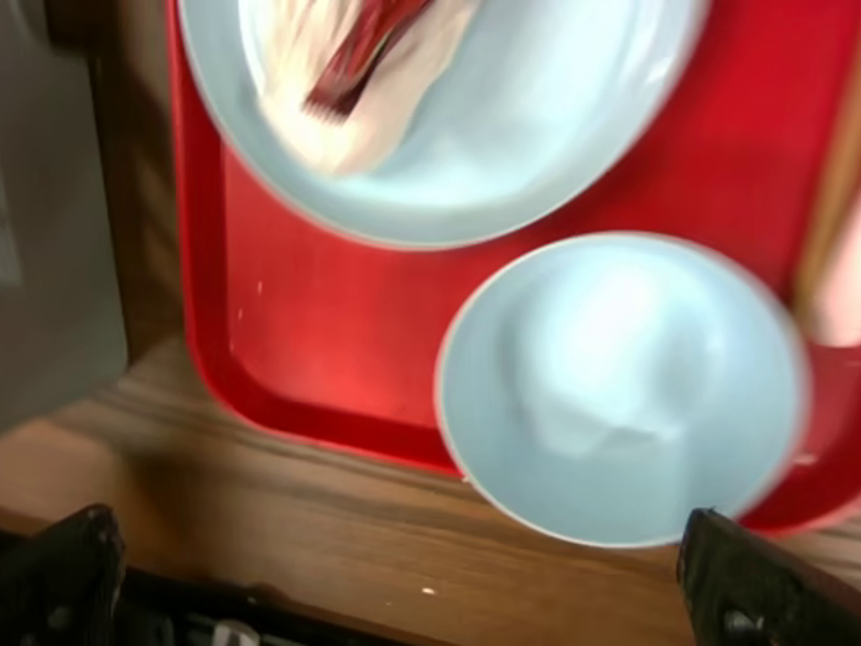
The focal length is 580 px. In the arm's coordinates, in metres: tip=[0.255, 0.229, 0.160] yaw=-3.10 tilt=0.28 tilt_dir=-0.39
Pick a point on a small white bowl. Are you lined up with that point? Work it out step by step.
Small white bowl: at (623, 368)
Going straight down, the gripper lands at: (492, 306)
Error right in the image ~ 0.054 m
Error up in the image ~ -0.030 m
Image right, in the arm's axes = (cos(yaw), sin(yaw)) = (cos(-3.10), sin(-3.10)) = (-0.999, -0.042)
Image up, in the arm's axes = (-sin(yaw), cos(yaw)) = (0.042, -0.999)
Move = error right * image right + error up * image up = 0.054 * (-0.999, -0.042) + (-0.030) * (0.042, -0.999) = (-0.055, 0.028) m
Target = tip + move = (0.255, 0.229) + (-0.055, 0.028) = (0.200, 0.257) m
Distance to move = sqrt((-0.055)**2 + 0.028**2) = 0.062 m
Lined up (within 0.02 m)? 0.062 >= 0.02, so no
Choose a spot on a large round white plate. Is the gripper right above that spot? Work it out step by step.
Large round white plate: at (539, 108)
Going straight down, the gripper lands at: (492, 306)
Error right in the image ~ 0.012 m
Error up in the image ~ 0.072 m
Image right, in the arm's axes = (cos(yaw), sin(yaw)) = (cos(-3.10), sin(-3.10)) = (-0.999, -0.042)
Image up, in the arm's axes = (-sin(yaw), cos(yaw)) = (0.042, -0.999)
Move = error right * image right + error up * image up = 0.012 * (-0.999, -0.042) + 0.072 * (0.042, -0.999) = (-0.009, -0.072) m
Target = tip + move = (0.255, 0.229) + (-0.009, -0.072) = (0.246, 0.157) m
Distance to move = sqrt((-0.009)**2 + (-0.072)**2) = 0.073 m
Lined up (within 0.02 m)? 0.073 >= 0.02, so no
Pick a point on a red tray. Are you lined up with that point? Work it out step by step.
Red tray: at (320, 313)
Going straight down, the gripper lands at: (492, 306)
Error right in the image ~ -0.084 m
Error up in the image ~ -0.019 m
Image right, in the arm's axes = (cos(yaw), sin(yaw)) = (cos(-3.10), sin(-3.10)) = (-0.999, -0.042)
Image up, in the arm's axes = (-sin(yaw), cos(yaw)) = (0.042, -0.999)
Move = error right * image right + error up * image up = -0.084 * (-0.999, -0.042) + (-0.019) * (0.042, -0.999) = (0.083, 0.023) m
Target = tip + move = (0.255, 0.229) + (0.083, 0.023) = (0.338, 0.252) m
Distance to move = sqrt(0.083**2 + 0.023**2) = 0.086 m
Lined up (within 0.02 m)? 0.086 >= 0.02, so no
